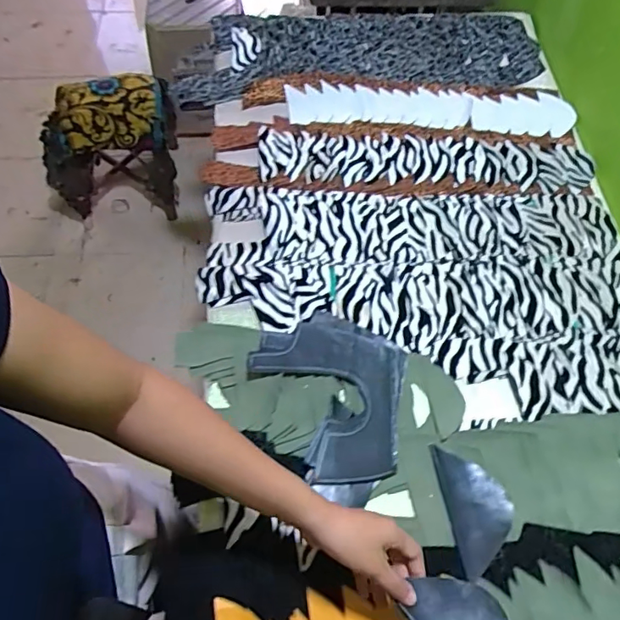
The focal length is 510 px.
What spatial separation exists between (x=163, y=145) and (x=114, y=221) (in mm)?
376

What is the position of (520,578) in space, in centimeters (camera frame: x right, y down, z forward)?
(22.1, 28.2, 54.0)

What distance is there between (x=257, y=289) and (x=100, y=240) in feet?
4.072

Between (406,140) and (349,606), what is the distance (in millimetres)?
678

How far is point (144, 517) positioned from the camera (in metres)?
0.633

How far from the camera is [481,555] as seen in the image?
0.542 m

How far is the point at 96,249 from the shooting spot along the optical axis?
1.720 metres

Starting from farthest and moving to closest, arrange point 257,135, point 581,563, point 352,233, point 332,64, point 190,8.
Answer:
point 190,8, point 332,64, point 257,135, point 352,233, point 581,563

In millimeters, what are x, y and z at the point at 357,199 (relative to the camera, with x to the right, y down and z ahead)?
(73, -169, 786)

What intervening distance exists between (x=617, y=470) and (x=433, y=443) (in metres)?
0.211

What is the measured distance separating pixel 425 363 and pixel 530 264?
223 mm

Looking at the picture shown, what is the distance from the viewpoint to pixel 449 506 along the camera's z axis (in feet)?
1.867

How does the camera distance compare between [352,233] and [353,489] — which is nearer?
[353,489]

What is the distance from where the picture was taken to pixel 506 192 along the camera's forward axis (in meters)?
0.807

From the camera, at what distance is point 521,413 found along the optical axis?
62.7 cm

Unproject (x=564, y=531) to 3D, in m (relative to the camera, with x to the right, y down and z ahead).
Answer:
(0.275, 0.239, 0.557)

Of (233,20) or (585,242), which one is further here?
(233,20)

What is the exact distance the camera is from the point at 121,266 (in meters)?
1.716

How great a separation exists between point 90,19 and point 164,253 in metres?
1.381

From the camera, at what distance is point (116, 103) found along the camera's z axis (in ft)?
4.861

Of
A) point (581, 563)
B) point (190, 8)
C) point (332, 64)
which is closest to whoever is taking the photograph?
point (581, 563)

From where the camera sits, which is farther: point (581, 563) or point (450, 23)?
point (450, 23)

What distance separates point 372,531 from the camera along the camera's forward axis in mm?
458
